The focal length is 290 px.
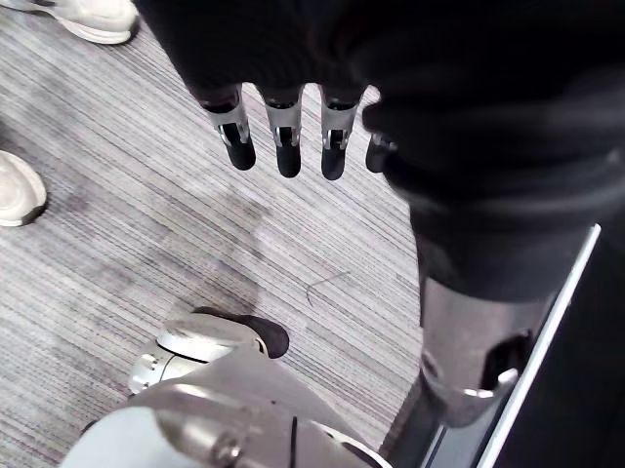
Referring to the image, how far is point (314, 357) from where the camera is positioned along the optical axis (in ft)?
1.85

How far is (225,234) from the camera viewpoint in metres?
0.55

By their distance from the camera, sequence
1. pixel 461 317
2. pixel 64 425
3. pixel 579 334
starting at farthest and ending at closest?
pixel 579 334
pixel 64 425
pixel 461 317

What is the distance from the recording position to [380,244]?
0.62m

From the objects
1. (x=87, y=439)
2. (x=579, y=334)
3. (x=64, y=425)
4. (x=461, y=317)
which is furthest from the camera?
(x=579, y=334)

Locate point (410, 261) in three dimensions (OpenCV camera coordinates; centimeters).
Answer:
(19.2, 4.1, 63.1)

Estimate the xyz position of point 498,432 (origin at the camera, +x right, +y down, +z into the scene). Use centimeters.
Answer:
(28.4, 30.4, 47.2)

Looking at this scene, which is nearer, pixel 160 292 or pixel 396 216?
pixel 160 292

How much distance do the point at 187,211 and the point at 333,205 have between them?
27.6 cm

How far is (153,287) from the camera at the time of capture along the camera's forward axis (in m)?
0.51

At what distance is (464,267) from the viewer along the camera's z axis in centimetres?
7.0

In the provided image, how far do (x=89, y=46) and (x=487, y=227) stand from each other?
28.27 inches

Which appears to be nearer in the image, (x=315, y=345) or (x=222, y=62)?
(x=222, y=62)

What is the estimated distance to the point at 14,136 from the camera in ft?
1.58

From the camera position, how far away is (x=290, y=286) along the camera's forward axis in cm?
56.8

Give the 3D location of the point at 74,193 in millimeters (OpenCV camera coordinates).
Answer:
(-414, -83, 497)

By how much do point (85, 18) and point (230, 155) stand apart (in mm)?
568

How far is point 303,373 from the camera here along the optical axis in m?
0.56

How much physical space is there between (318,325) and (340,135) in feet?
1.54

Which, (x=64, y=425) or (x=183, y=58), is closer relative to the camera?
(x=183, y=58)

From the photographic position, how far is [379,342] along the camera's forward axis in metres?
0.60

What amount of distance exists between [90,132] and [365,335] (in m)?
0.62

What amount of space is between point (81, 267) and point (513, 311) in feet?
2.01
